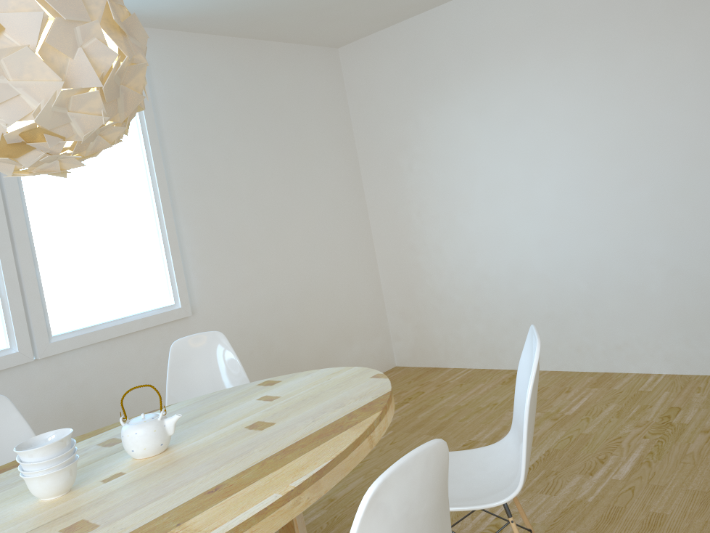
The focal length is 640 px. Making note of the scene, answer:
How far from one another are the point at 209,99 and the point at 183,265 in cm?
114

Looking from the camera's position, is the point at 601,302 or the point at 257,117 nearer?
the point at 601,302

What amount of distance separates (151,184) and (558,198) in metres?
2.62

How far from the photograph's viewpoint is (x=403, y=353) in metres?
5.39

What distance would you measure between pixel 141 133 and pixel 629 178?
3.00 metres

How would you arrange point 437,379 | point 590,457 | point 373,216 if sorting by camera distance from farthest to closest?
point 373,216 → point 437,379 → point 590,457

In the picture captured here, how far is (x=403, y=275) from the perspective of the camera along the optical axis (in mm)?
5243

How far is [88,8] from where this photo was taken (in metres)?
1.51

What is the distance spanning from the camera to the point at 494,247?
4.66 meters

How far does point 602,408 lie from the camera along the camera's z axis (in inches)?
145

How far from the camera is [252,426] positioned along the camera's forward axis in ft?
6.84

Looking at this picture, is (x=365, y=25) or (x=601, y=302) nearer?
(x=601, y=302)

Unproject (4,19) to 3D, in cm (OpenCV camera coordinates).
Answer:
(-77, -54, 138)

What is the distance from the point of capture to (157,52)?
395cm

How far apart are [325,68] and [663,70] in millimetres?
2511

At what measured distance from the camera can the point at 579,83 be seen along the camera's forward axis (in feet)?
13.3

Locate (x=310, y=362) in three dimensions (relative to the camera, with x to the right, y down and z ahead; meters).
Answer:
(-0.32, 0.70, 4.73)

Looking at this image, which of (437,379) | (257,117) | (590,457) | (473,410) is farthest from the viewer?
(437,379)

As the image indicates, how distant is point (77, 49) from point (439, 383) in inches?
148

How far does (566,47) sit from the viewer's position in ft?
13.3

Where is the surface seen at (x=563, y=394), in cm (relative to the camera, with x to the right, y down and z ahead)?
(129, 79, 403)

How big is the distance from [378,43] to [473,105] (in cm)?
99

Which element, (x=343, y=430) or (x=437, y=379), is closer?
(x=343, y=430)
